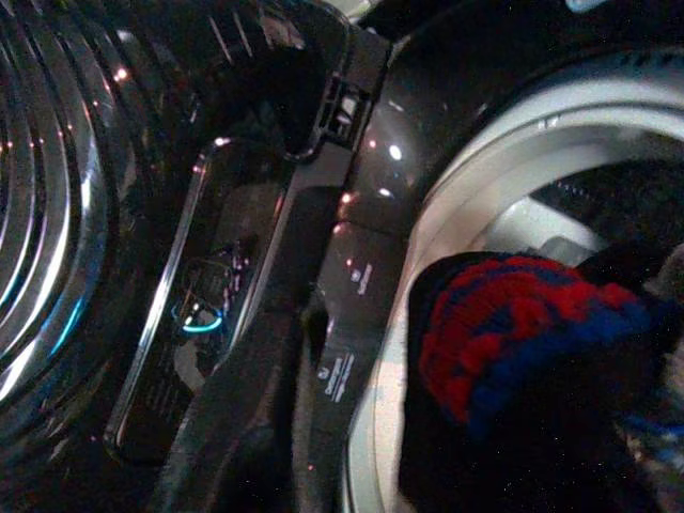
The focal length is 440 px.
Find the distance between the spot at pixel (599, 48) and the camera. Round it. Tell me briefly.
Looks like 11 in.
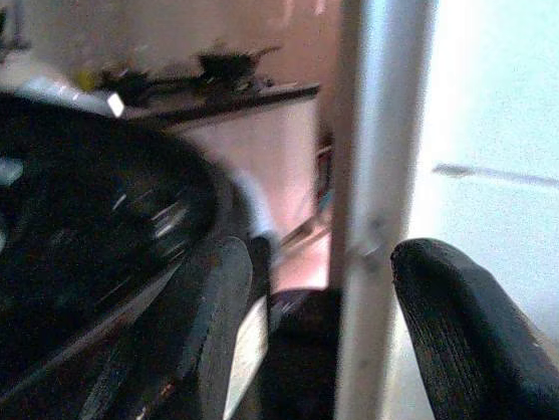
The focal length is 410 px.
Find the distance between the spot at pixel (490, 70) and the camera. Round it. Tell me briefly.
Looks like 10 in.
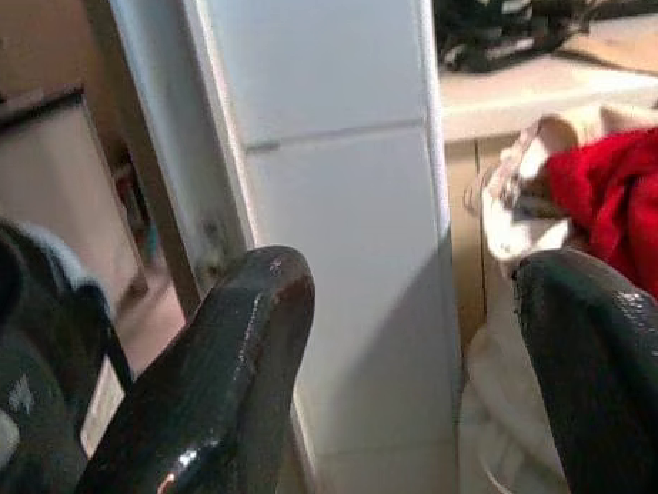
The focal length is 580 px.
Find the distance between the spot at pixel (23, 293) and the camera. Round it. Tell me briefly.
Looks like 12 in.
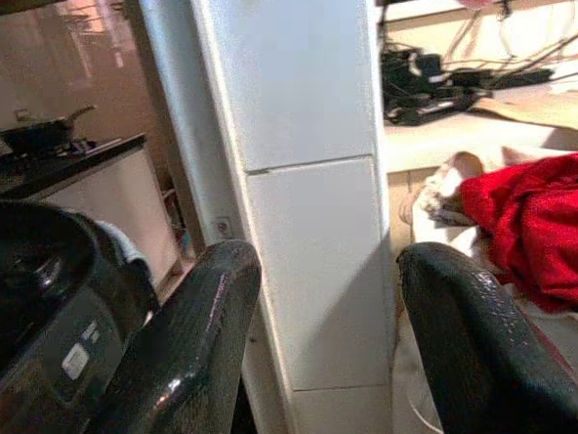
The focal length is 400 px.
Find the distance between the spot at pixel (516, 9) and the camera. Round it. Tell me briefly.
Looks like 39 in.
